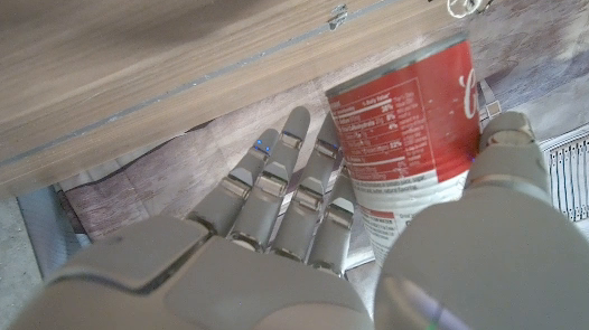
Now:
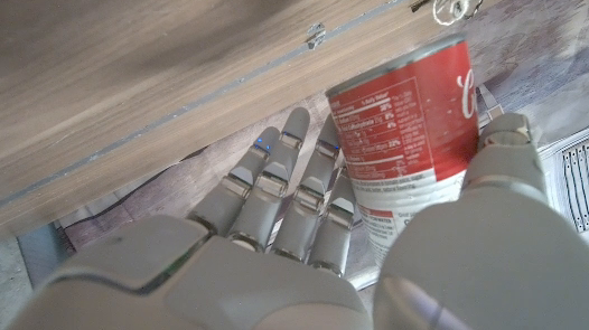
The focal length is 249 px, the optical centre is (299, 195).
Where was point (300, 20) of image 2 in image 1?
[328, 0]
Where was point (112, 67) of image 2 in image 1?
[158, 29]
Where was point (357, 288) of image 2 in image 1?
[350, 266]
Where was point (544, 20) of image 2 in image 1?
[547, 21]
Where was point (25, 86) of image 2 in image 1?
[82, 40]
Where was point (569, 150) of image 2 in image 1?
[556, 149]
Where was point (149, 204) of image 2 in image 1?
[151, 173]
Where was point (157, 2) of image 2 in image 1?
out of view
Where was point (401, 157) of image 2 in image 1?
moved
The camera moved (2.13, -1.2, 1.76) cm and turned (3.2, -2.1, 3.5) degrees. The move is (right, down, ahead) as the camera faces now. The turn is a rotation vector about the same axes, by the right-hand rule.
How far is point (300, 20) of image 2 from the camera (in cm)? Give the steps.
Same point in image 1: (328, 0)
Lens distortion: small, but non-square pixels can throw off triangulation
Estimated depth: about 19.1 cm
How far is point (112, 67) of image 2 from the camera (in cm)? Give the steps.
Same point in image 1: (158, 29)
Lens distortion: small, but non-square pixels can throw off triangulation
Estimated depth: about 14.3 cm
